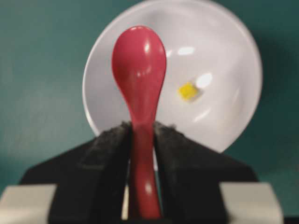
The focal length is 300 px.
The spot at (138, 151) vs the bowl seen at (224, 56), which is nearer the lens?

spot at (138, 151)

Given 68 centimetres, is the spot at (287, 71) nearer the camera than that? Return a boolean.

True

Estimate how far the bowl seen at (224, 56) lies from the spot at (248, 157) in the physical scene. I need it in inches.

3.8

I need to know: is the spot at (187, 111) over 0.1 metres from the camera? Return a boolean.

True

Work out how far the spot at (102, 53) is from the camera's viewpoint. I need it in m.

0.281

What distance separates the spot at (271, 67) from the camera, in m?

0.289

